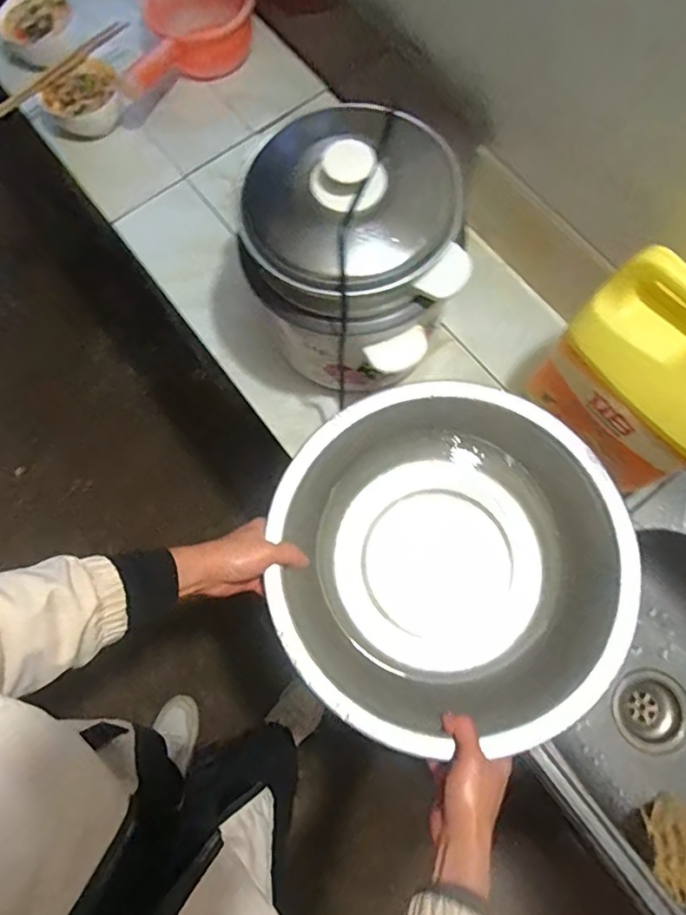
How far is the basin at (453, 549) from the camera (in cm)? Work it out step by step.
Edge pixels: (446, 380), (446, 761)
Physical size: about 43.9 cm
Apparent size = 761 - 380 = 381 px
Focal length: about 540 px
Distance from the camera = focal length * physical size / apparent size = 540 * 43.9 / 381 = 62.2 cm
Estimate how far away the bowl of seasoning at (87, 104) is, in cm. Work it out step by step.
Edge pixels: (51, 121), (116, 74)
Physical size: about 12.7 cm
Apparent size = sqrt((116 - 51)^2 + (121 - 74)^2) = 80 px
Distance from the camera = focal length * physical size / apparent size = 540 * 12.7 / 80 = 85.7 cm
